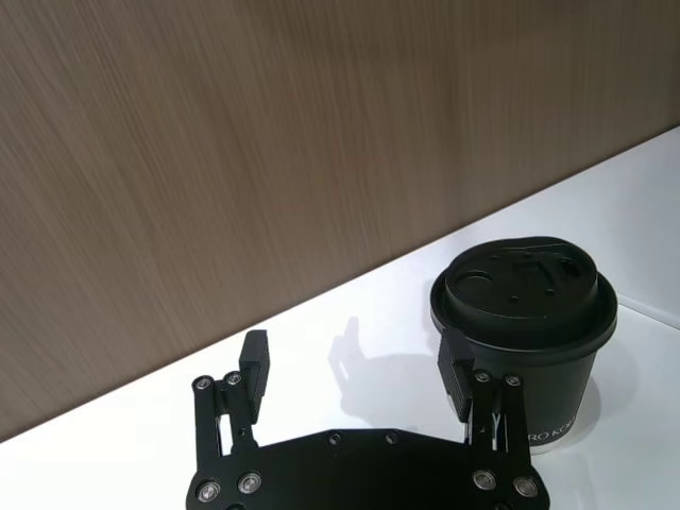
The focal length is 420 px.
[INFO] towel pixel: Not visible.
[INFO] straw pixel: Straw not visible.
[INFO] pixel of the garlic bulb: No garlic bulb visible.
